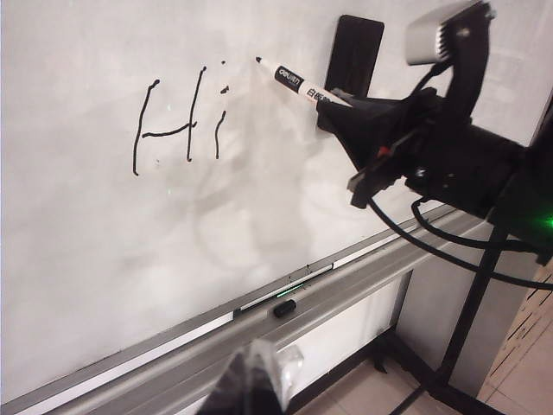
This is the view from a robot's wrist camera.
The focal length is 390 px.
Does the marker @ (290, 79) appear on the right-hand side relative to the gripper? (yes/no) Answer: yes
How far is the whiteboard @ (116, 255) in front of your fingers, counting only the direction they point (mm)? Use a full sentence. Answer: Only counting the approach direction, the whiteboard @ (116, 255) is forward of the fingertip plane by 229 mm.
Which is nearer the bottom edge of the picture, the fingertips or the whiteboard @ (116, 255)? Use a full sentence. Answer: The fingertips are closer to the bottom edge than the whiteboard @ (116, 255).
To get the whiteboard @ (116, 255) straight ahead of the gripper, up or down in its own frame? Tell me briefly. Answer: The gripper should go down.
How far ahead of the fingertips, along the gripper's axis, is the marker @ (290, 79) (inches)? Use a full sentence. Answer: The forward offset of the marker @ (290, 79) from the gripper's fingertips along the gripper's pointing direction is 11.5 in.
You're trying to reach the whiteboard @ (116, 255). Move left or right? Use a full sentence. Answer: To reach the whiteboard @ (116, 255), the hand has to go left.
